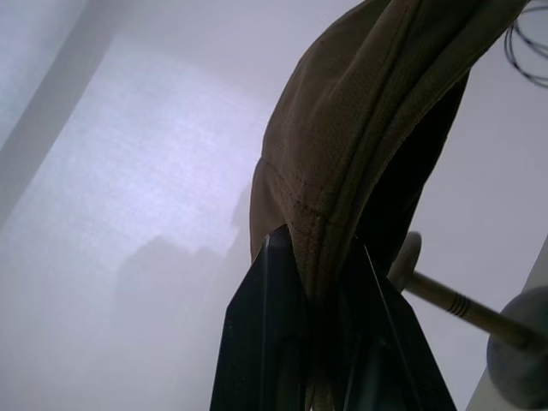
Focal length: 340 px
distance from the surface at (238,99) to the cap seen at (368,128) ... 47.0 cm
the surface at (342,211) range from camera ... 6.8 cm
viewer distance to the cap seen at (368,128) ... 6.6 cm
